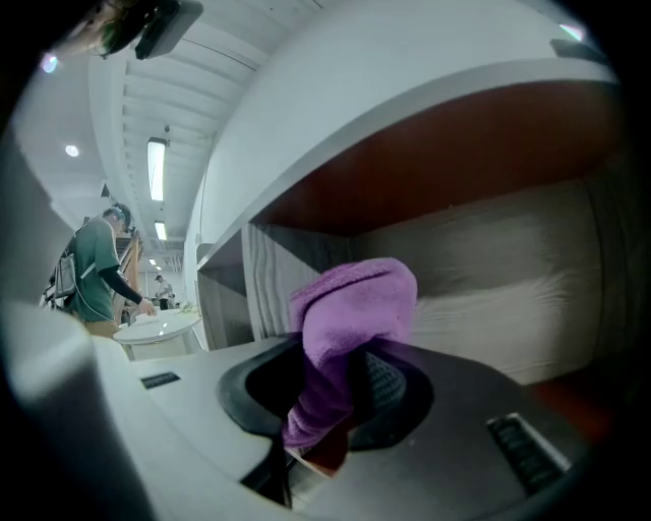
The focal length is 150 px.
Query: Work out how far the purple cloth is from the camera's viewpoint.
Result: Approx. 8.4 cm
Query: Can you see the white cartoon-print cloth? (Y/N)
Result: N
